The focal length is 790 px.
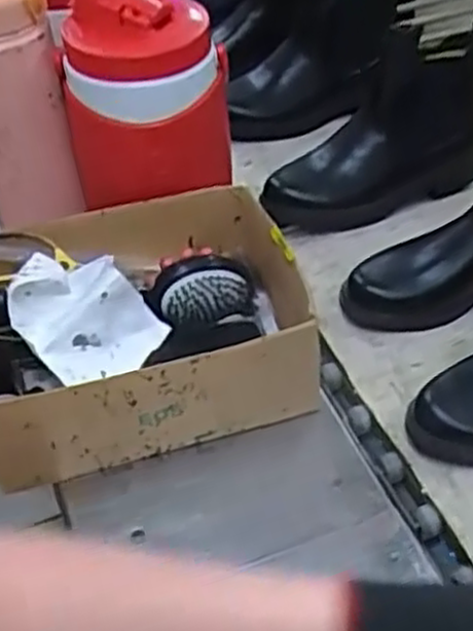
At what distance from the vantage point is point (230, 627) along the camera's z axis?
0.324 meters

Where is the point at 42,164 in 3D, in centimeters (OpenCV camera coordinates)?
(-18.2, -14.1, 76.6)

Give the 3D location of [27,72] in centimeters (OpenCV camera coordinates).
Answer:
(-18.0, -20.8, 70.7)

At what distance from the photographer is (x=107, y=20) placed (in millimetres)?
663

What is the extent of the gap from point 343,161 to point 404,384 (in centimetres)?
28.1

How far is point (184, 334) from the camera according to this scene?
0.662m

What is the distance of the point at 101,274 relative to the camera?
617 millimetres

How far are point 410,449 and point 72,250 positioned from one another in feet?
1.137

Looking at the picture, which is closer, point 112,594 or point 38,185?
point 112,594

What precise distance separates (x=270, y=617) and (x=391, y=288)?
0.462 meters

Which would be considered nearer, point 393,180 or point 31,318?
point 31,318

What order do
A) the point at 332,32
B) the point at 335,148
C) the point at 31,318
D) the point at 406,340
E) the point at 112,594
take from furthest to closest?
1. the point at 332,32
2. the point at 335,148
3. the point at 406,340
4. the point at 31,318
5. the point at 112,594

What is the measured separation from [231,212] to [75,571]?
44.8cm

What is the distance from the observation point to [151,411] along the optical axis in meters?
0.587

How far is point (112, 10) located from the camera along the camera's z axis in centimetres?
66.0

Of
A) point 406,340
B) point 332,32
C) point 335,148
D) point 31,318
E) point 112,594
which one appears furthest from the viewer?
point 332,32

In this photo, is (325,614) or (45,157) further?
(45,157)

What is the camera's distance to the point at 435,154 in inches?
34.99

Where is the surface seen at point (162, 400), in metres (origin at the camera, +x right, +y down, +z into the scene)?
(-0.054, 0.063, 0.582)

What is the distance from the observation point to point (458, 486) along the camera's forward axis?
615mm

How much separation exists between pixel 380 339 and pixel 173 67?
0.304 metres

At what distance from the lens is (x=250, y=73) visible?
39.39 inches

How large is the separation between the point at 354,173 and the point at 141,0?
11.85 inches
